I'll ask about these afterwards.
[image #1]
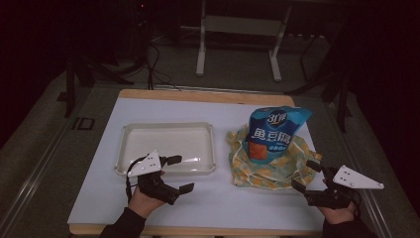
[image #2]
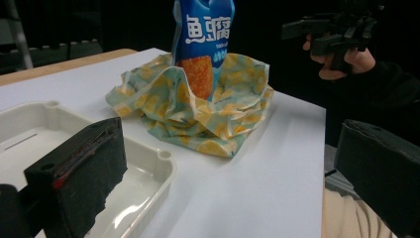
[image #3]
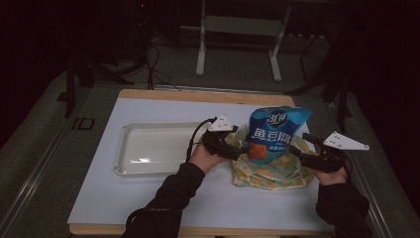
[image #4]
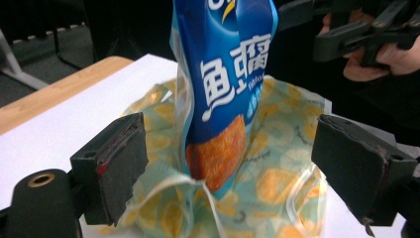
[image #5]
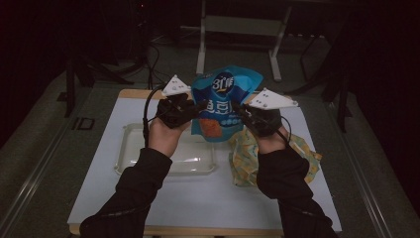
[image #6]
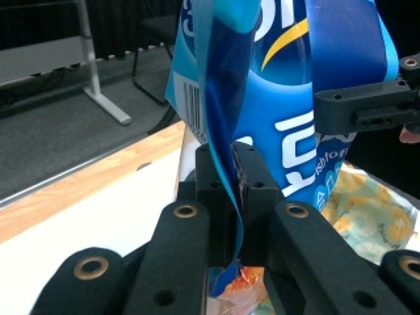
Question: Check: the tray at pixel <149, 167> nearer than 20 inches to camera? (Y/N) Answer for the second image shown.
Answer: Y

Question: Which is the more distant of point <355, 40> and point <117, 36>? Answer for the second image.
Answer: point <117, 36>

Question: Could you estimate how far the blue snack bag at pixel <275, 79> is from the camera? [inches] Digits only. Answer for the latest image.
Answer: 3.8

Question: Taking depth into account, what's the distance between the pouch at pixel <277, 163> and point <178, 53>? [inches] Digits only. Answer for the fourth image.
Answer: 6.9

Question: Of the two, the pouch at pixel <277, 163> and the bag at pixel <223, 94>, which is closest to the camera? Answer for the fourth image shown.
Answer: bag

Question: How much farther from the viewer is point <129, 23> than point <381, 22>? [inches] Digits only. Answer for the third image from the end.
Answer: 45.0

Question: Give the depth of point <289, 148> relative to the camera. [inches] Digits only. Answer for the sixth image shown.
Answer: 4.2

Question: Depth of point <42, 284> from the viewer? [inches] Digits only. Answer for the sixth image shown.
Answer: 13.0

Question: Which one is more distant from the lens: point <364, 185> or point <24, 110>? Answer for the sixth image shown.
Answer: point <24, 110>

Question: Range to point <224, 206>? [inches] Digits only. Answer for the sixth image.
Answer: 3.1

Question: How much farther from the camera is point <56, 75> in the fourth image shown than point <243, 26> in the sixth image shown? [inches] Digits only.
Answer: 55.8

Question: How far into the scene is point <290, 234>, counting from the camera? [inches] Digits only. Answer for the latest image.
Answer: 2.5

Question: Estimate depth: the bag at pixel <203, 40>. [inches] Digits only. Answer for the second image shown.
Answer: 12.6

